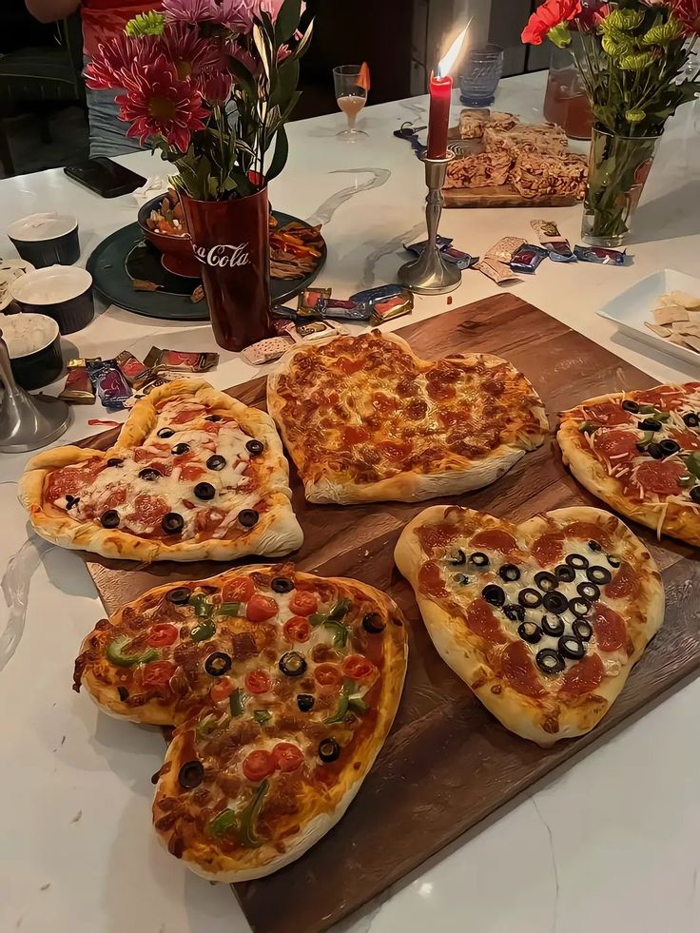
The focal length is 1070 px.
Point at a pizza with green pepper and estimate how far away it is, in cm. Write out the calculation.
Position in the image: (251, 707)
Edges: (203, 875), (294, 570)
Span in pixels = √((294 - 203)² + (875 - 570)²) = 318 px
True span ≈ 26.6 cm
Distance = focal length × true span / span in pixels = 1070 × 26.6 / 318 = 89.5 cm
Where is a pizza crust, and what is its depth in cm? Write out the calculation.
Position in the image: (143, 549)
Edges: (19, 497), (287, 482)
Span in pixels = √((287 - 19)² + (497 - 482)²) = 268 px
True span ≈ 25.5 cm
Distance = focal length × true span / span in pixels = 1070 × 25.5 / 268 = 101.8 cm
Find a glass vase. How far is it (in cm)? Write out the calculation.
Position in the image: (614, 184)
Edges: (598, 245), (629, 136)
Span in pixels = √((629 - 598)² + (245 - 136)²) = 113 px
True span ≈ 14.7 cm
Distance = focal length × true span / span in pixels = 1070 × 14.7 / 113 = 139.2 cm
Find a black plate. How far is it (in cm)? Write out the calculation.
Position in the image: (173, 286)
Edges: (87, 269), (310, 282)
Span in pixels = √((310 - 87)² + (282 - 269)²) = 223 px
True span ≈ 28.0 cm
Distance = focal length × true span / span in pixels = 1070 × 28.0 / 223 = 134.3 cm
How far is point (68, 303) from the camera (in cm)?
124.0
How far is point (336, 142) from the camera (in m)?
1.714
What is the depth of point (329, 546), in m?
1.025
